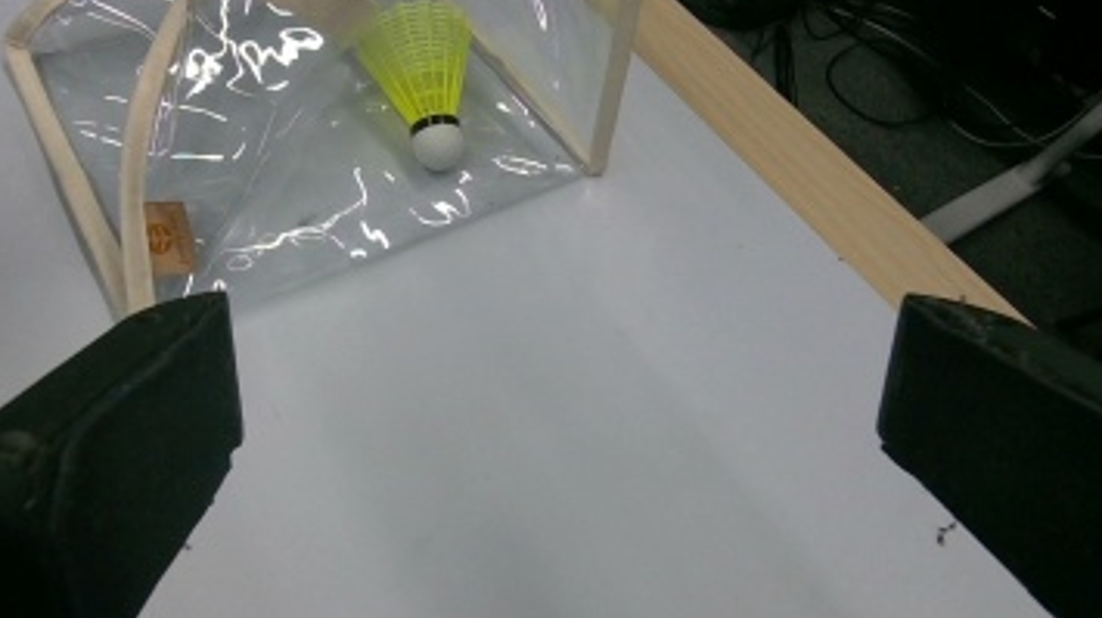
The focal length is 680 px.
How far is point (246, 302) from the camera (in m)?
0.302
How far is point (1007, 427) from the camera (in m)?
0.072
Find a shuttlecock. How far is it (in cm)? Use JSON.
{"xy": [414, 45], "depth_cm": 34.7}
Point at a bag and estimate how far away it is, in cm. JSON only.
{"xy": [318, 76], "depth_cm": 38.3}
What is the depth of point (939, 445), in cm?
8.0
